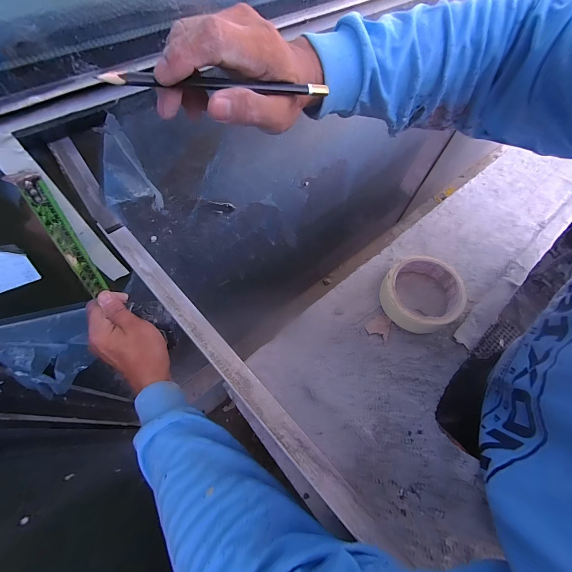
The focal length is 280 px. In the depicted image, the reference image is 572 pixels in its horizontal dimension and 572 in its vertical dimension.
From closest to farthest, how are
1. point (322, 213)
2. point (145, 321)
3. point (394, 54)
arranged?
1. point (394, 54)
2. point (145, 321)
3. point (322, 213)

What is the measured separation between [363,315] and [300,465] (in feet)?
0.535

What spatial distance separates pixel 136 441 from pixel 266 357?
15.5 cm

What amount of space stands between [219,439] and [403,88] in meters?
0.398

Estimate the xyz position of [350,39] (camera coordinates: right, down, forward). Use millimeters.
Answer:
(55, -212, 243)

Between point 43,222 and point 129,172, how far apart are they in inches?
3.70

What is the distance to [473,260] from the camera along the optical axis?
1.238 feet

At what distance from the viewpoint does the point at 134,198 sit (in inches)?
12.65

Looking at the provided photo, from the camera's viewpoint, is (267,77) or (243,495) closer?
(267,77)

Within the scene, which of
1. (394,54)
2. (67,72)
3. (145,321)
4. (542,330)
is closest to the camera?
(67,72)

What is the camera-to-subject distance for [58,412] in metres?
0.565

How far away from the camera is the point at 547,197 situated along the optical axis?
443 mm

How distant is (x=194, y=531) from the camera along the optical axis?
0.227 metres

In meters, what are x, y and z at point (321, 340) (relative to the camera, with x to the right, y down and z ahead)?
(0.039, 0.060, 0.314)

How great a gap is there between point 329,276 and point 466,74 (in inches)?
41.08

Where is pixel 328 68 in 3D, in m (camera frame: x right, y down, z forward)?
(0.037, -0.189, 0.247)

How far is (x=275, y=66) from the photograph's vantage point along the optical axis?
19.3 cm

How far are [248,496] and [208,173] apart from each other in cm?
37.6

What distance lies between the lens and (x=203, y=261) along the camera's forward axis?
0.537 meters

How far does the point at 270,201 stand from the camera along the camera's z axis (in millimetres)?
545

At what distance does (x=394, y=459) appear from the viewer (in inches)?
10.36

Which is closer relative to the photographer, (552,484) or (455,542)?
(552,484)

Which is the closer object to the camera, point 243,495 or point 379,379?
point 243,495
